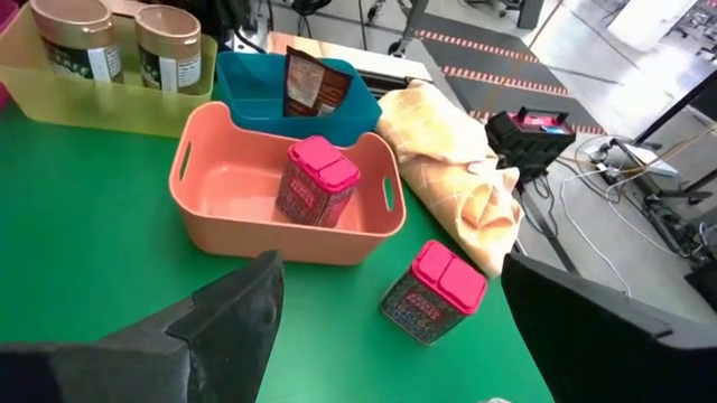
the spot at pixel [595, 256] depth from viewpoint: 1.976 meters
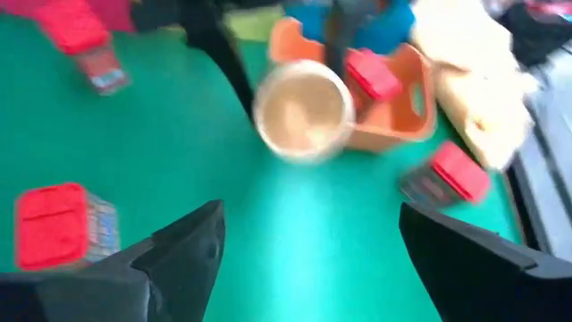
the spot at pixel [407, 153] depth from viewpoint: 0.417 meters
